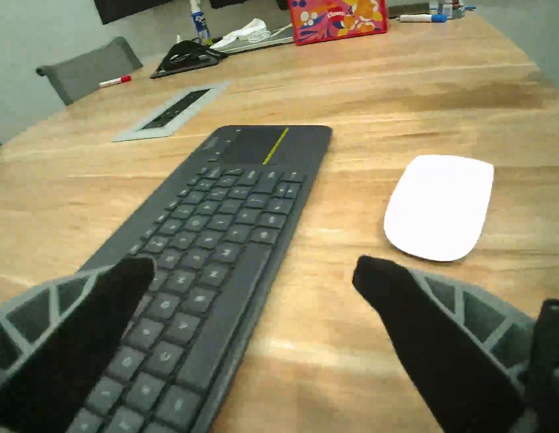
### Compared to the dark grey keyboard at (202, 241), how much farther from the lens is point (525, 19) in mm?
~729 millimeters

### Compared to the white mouse at (438, 206), how much farther from the lens is point (166, 42) in mm?
~1169 millimeters

### Compared to point (141, 211), how much farther from the lens is point (20, 111) in mm?
~1716 millimeters

### Compared to point (217, 291), how much farther from the lens is point (310, 116) in mm?
~208 millimeters

### how far apart the white mouse at (438, 206) and the dark grey keyboard at (202, 241)
(in mm)
~159 millimeters

